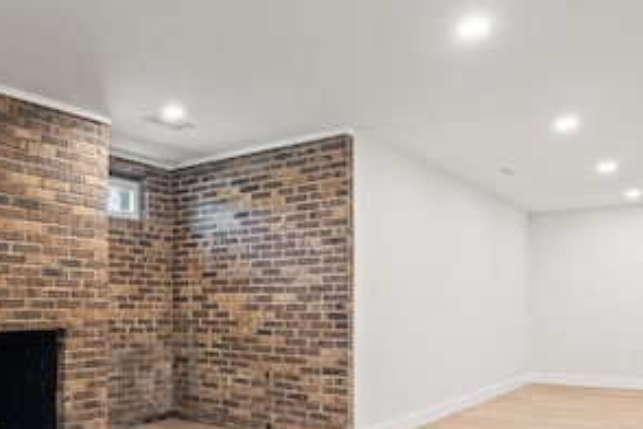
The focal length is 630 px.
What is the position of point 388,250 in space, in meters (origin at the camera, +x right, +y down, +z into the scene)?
(0.52, 0.34, 5.68)

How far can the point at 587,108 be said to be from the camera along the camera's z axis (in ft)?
16.6

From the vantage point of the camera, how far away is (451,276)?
23.2 ft

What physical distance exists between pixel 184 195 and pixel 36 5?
3.20 metres

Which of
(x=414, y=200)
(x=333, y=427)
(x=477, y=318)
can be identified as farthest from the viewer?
(x=477, y=318)

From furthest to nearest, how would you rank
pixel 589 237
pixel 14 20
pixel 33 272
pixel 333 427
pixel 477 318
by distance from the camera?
1. pixel 589 237
2. pixel 477 318
3. pixel 333 427
4. pixel 33 272
5. pixel 14 20

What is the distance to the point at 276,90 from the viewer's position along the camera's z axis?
14.1ft

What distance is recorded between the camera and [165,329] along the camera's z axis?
228 inches

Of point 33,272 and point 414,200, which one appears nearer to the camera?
point 33,272

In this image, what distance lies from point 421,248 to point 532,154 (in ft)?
4.10

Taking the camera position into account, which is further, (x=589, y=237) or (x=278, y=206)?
(x=589, y=237)

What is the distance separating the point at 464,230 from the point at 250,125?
339cm

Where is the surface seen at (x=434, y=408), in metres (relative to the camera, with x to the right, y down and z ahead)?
(1.07, 1.94, 6.40)

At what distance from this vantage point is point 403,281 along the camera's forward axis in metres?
5.94

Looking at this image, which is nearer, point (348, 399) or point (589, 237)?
point (348, 399)

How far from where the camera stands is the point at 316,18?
3292 millimetres

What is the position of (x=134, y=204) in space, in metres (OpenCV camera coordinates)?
(-1.75, -0.10, 5.72)

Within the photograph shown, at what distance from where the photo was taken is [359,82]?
13.9 feet

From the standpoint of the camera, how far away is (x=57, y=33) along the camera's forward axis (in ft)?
10.5

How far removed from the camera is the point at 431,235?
6.64 m

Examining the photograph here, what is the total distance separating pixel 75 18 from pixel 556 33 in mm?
2418

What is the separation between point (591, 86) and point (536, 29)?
115cm

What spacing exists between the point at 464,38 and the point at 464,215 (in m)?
4.12
